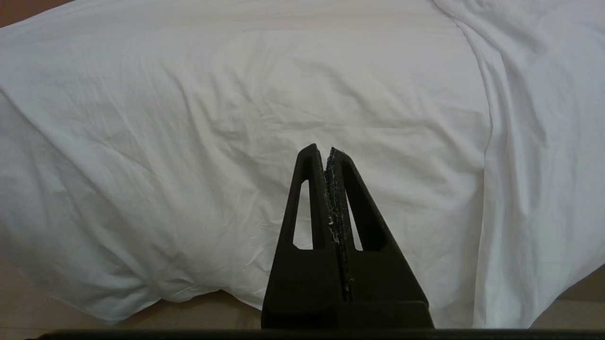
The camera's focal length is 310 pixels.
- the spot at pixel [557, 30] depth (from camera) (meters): 0.377
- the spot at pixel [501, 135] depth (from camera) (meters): 0.360
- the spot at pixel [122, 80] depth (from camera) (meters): 0.402
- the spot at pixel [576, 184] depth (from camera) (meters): 0.323
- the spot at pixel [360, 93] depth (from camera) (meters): 0.377
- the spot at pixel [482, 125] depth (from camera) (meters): 0.366
